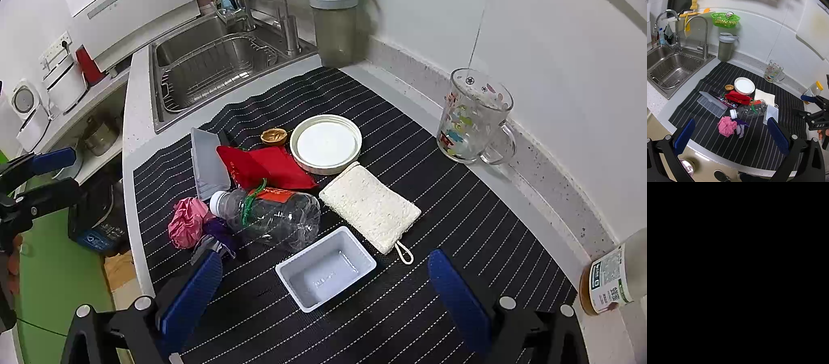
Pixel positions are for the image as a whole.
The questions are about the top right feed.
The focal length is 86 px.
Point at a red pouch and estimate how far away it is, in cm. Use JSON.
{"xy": [737, 97], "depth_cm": 28.5}
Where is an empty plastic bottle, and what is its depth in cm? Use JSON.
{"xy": [750, 110], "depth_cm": 26.7}
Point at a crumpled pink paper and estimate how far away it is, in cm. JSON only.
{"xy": [727, 128], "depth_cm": 24.1}
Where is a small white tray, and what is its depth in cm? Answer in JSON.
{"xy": [771, 114], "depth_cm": 33.5}
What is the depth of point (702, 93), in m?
0.283
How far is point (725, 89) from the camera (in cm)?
37.0
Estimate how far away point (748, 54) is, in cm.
49.3
